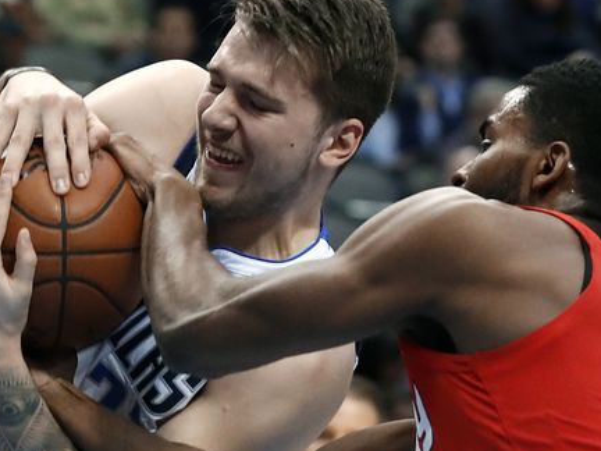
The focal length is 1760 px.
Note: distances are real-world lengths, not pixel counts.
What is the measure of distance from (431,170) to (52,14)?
2911 millimetres

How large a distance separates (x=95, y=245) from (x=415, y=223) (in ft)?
2.22

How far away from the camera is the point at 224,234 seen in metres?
3.92

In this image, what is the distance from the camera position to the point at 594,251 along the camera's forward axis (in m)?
3.44

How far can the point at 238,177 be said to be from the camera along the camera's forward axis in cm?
377

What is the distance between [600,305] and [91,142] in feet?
3.61

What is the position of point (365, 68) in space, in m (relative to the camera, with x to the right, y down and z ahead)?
(0.14, -0.34, 3.83)

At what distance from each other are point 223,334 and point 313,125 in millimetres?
622

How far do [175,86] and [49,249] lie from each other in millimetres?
725

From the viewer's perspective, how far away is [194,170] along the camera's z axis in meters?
3.96

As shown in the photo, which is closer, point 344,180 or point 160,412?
point 160,412

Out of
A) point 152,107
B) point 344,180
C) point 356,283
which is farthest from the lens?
point 344,180

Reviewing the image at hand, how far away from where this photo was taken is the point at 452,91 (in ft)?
39.0

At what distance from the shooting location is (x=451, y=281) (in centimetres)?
331

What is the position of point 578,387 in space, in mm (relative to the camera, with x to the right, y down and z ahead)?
(533, 311, 3392)

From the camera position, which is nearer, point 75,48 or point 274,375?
point 274,375

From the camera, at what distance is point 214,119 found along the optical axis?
12.1ft

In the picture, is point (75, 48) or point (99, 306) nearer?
point (99, 306)

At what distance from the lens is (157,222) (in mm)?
3591

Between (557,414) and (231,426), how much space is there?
0.74 metres

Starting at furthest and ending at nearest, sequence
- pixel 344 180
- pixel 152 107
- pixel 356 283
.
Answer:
pixel 344 180 > pixel 152 107 > pixel 356 283

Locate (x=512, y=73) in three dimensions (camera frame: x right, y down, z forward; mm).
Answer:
(1485, -1067, 12335)

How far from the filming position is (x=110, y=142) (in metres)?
3.74
